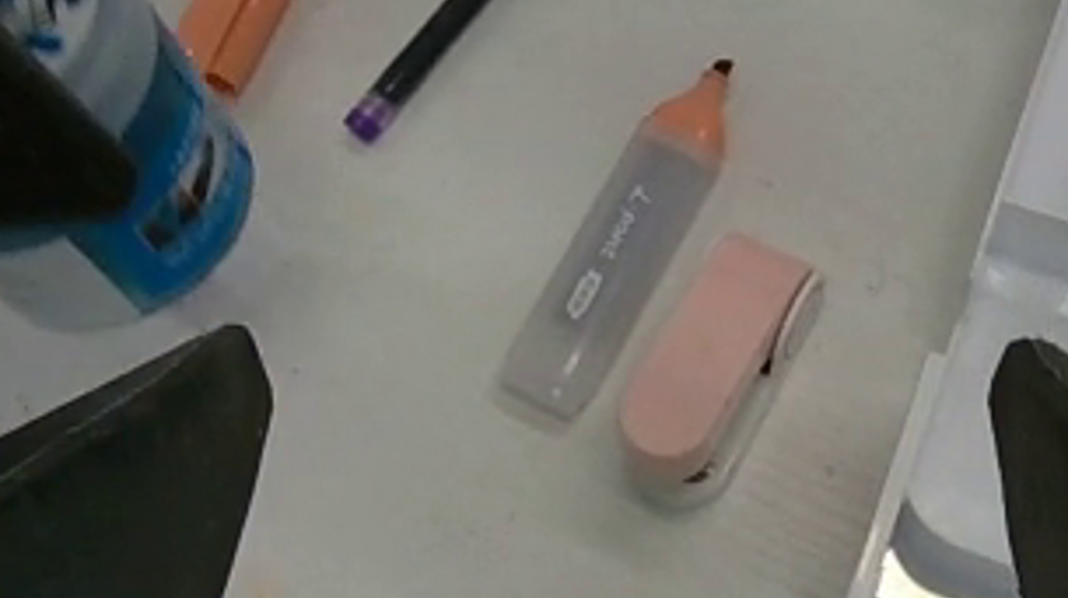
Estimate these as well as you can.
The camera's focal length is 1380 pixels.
[INFO] the orange highlighter at (x=600, y=285) aperture needed (mm): 25
[INFO] longest extent of the orange highlighter at (x=600, y=285) (mm): 102
[INFO] camera depth of the orange highlighter at (x=600, y=285) (mm): 345
